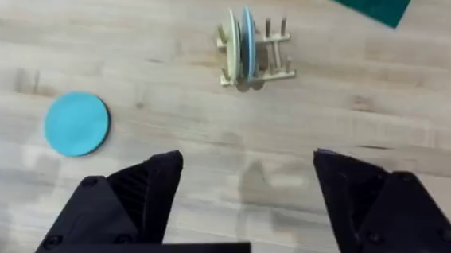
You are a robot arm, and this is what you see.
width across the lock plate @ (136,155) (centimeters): not found
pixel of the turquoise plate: (78,123)
